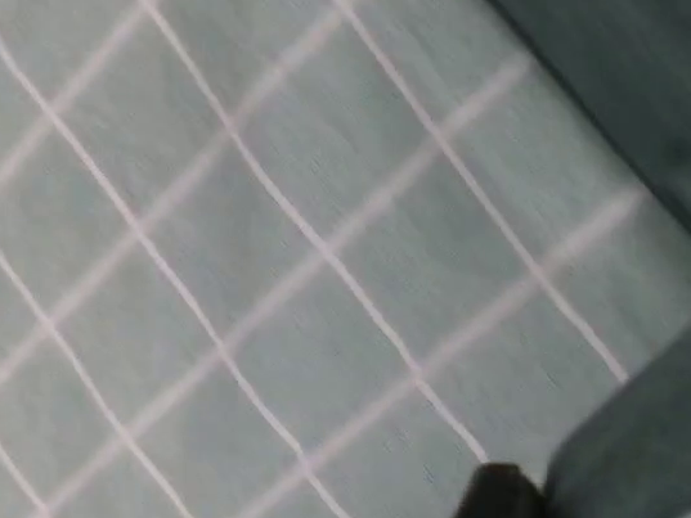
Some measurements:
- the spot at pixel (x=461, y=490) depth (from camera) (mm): 309
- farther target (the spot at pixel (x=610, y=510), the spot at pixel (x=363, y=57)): spot at pixel (x=363, y=57)
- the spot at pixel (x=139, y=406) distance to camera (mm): 360
